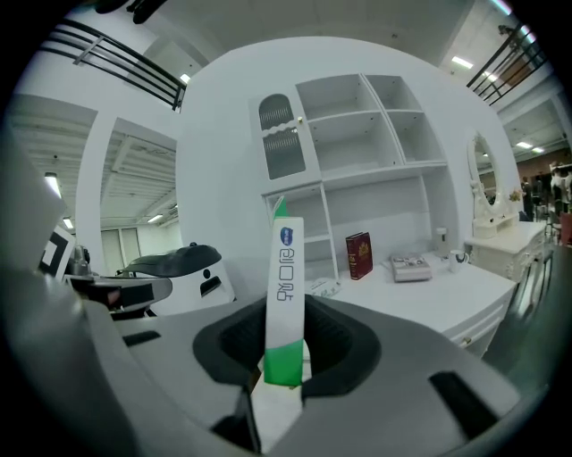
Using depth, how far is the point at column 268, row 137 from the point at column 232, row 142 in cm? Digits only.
57.8
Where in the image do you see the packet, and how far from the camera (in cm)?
column 287, row 285, 9.2 centimeters
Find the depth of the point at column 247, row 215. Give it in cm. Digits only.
99.9
